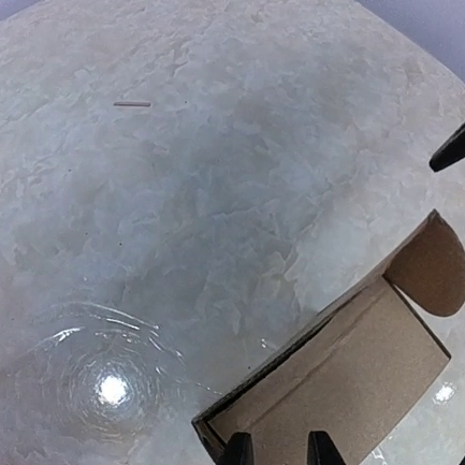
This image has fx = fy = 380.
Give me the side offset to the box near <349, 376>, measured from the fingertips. right: 31 mm
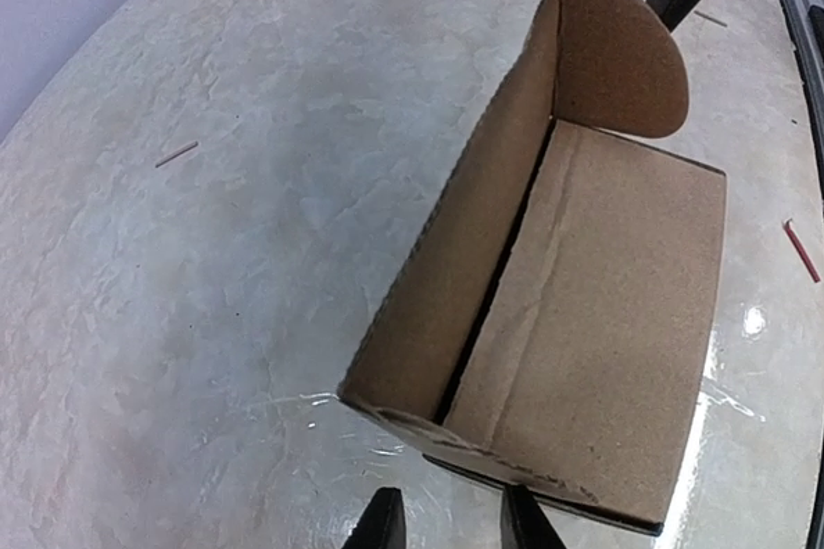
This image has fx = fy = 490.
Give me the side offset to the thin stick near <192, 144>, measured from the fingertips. left: 177 mm
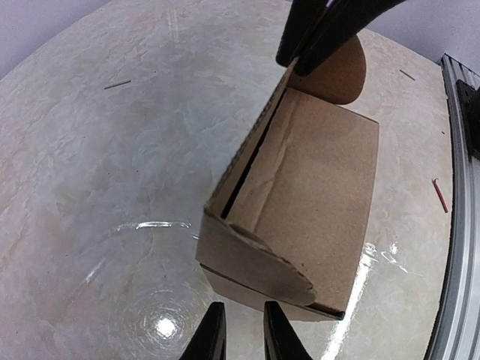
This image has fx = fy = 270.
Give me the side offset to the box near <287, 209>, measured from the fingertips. right: 18 mm
